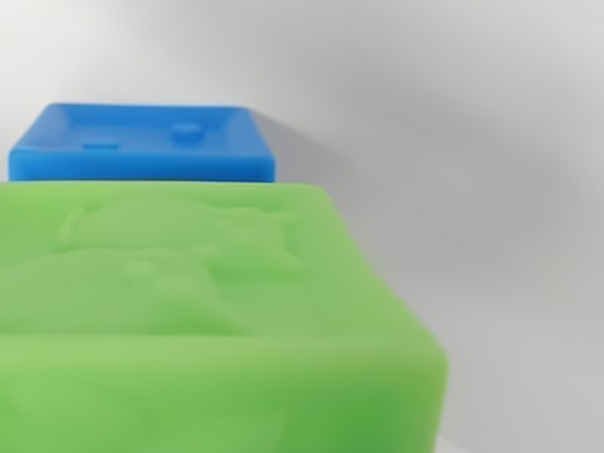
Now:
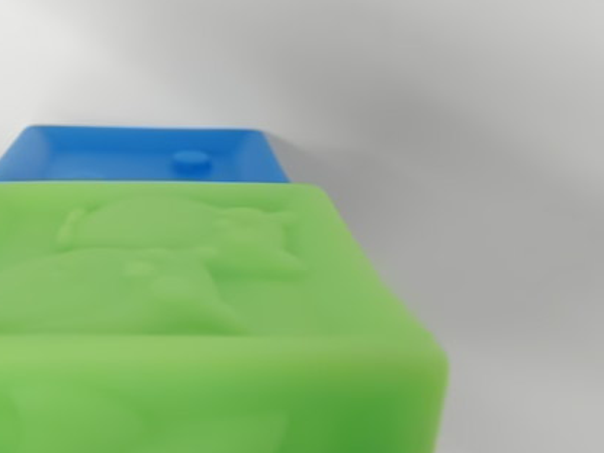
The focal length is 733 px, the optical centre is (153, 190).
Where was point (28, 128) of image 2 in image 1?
[48, 106]
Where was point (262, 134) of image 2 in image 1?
[248, 111]
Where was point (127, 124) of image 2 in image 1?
[132, 102]
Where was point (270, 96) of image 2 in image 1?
[253, 78]
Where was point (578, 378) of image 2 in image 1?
[518, 320]
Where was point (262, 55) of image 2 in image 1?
[246, 44]
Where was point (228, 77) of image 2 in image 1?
[218, 63]
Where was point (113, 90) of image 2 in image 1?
[122, 74]
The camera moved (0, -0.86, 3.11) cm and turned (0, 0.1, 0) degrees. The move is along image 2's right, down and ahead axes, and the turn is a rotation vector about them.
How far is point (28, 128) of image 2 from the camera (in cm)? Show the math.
Same point in image 1: (48, 106)
Lens distortion: small
With the camera's turn undone = (48, 106) rotated by (0, -0.1, 0) degrees = (47, 106)
Disparity in y = 106 − 128 = -22 px
Pixels from centre = 106 − 190 = -84 px
Depth = (focal length × move down − pixels from centre × move ahead) ÷ disparity = (733 × (-0.86) − (-84) × 3.11) ÷ (-22) = (-630.38 − (-261.24)) ÷ (-22) = -369.14 ÷ (-22) = 16.8 cm
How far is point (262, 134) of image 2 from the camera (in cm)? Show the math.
Same point in image 1: (248, 111)
Lens distortion: small
With the camera's turn undone = (248, 111) rotated by (0, -0.1, 0) degrees = (247, 111)
Disparity in y = 111 − 134 = -23 px
Pixels from centre = 111 − 190 = -79 px
Depth = (focal length × move down − pixels from centre × move ahead) ÷ disparity = (733 × (-0.86) − (-79) × 3.11) ÷ (-23) = (-630.38 − (-245.69)) ÷ (-23) = -384.69 ÷ (-23) = 16.7 cm
